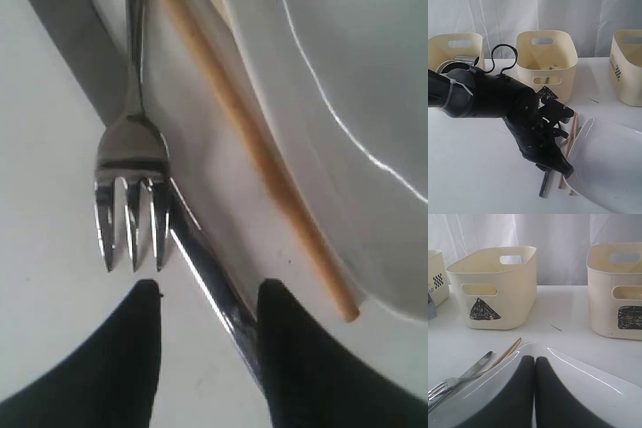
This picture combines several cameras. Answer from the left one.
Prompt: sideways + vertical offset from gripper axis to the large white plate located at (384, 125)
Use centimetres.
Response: right by 6.1 cm, up by 4.0 cm

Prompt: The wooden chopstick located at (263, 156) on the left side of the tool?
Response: nope

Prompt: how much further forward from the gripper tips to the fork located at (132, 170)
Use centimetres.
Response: 3.4 cm

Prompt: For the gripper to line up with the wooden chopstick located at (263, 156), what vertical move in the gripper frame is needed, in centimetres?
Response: up by 3.2 cm

